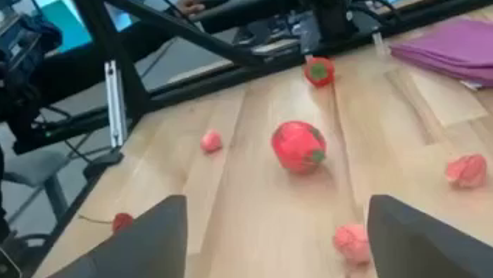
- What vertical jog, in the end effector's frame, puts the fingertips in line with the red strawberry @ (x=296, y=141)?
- 10.7 centimetres down
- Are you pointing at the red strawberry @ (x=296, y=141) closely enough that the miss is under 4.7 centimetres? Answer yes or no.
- no
